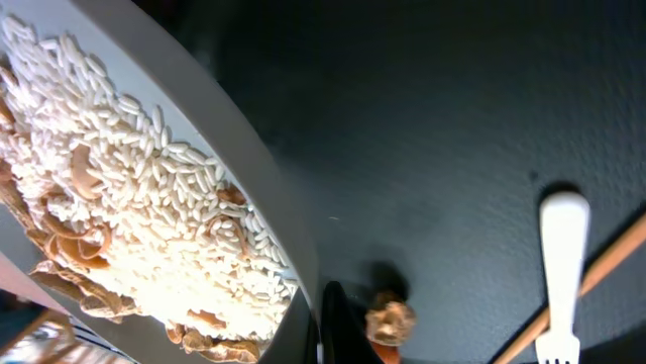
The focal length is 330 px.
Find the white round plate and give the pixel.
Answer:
[257,192]

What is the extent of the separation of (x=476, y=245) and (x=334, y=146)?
0.11m

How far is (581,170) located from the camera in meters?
0.17

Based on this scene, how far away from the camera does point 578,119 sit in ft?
0.52

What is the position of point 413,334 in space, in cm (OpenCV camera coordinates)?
(7.4, 12.4, 26.8)

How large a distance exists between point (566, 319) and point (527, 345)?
0.140 feet

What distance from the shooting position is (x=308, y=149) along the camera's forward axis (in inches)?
8.07

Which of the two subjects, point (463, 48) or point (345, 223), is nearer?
point (463, 48)

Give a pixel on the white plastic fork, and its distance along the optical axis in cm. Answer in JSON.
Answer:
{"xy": [560, 263], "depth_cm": 19.3}

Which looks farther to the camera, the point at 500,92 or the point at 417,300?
the point at 417,300

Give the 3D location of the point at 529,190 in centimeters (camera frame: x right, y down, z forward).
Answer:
(11.6, 0.4, 18.3)

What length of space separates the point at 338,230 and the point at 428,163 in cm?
8.0

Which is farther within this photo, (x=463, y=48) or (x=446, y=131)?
(x=446, y=131)

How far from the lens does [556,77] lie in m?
0.15

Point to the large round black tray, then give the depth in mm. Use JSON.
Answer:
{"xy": [454, 122], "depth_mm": 175}

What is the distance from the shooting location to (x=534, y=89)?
0.16 metres

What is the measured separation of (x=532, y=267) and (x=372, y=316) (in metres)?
0.11

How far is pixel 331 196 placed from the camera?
219 millimetres

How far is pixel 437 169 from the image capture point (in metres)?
0.19

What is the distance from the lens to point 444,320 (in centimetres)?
25.1
